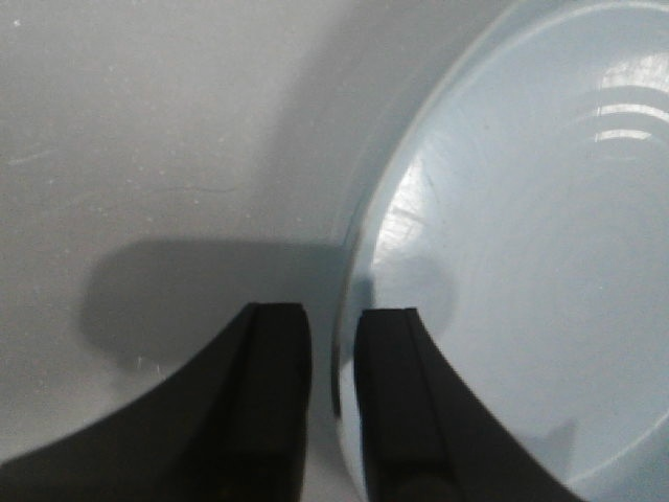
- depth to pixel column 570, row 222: 6 in
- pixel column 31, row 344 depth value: 4 in
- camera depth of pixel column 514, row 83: 5 in
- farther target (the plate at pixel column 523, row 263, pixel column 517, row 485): The plate at pixel column 523, row 263
